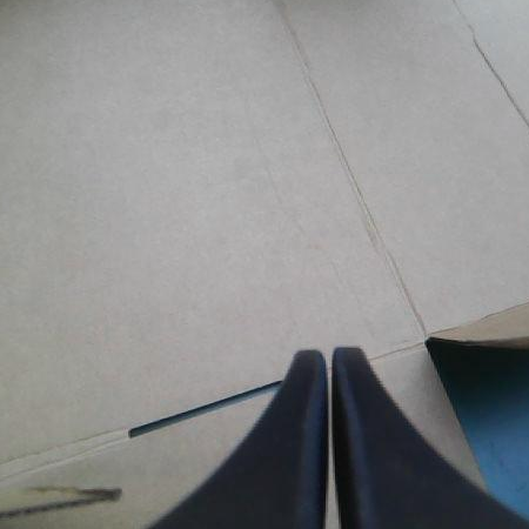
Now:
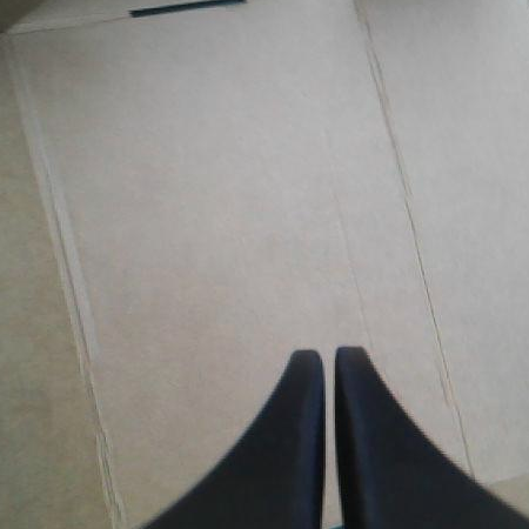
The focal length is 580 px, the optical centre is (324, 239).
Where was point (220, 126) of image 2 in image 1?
[110, 30]
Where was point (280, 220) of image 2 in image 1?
[170, 96]
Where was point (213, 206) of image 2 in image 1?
[100, 91]
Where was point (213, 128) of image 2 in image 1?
[103, 33]
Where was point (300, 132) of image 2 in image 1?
[189, 27]
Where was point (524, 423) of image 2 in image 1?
[478, 263]
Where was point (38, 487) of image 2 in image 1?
out of view
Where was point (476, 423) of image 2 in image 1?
[416, 267]
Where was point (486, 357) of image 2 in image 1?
[415, 199]
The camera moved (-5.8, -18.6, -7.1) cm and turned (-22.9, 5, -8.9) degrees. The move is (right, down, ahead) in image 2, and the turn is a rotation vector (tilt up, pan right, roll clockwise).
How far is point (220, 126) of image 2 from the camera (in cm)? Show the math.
Same point in image 1: (110, 30)
Lens distortion: small
Corrected for the turn = (110, 30) rotated by (22.9, -5, 8.9) degrees = (44, -367)
Disparity in y = -367 - 126 = -493 px
Pixels from centre = -367 - 239 = -606 px
Depth = (focal length · move down - pixels from centre · move ahead) / disparity = (580 · (-18.6) - (-606) · (-7.1)) / (-493) = (-10788 - 4302.6) / (-493) = -15090.6 / (-493) = 30.6 cm
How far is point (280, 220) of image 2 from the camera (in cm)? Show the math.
Same point in image 1: (170, 96)
Lens distortion: small
Corrected for the turn = (170, 96) rotated by (22.9, -5, 8.9) degrees = (124, -239)
Disparity in y = -239 - 220 = -459 px
Pixels from centre = -239 - 239 = -478 px
Depth = (focal length · move down - pixels from centre · move ahead) / disparity = (580 · (-18.6) - (-478) · (-7.1)) / (-459) = (-10788 - 3393.8) / (-459) = -14181.8 / (-459) = 30.9 cm
